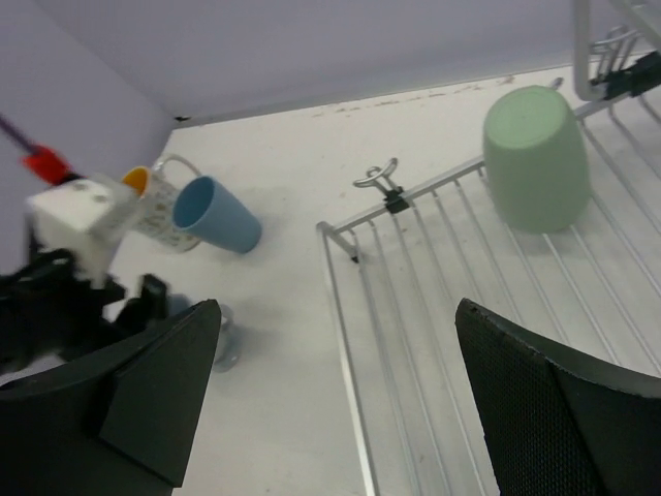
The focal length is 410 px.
**Question:** Trimming a strip off just one side edge, which side, left or right, would you crop to cut out the pale green cup at column 535, row 159 but keep the light blue cup at column 208, row 212?
**Answer:** right

**Question:** Splitting the image with a vertical line between the pale green cup at column 535, row 159 and the light blue cup at column 208, row 212, is the pale green cup at column 535, row 159 in the left or right part?
**Answer:** right

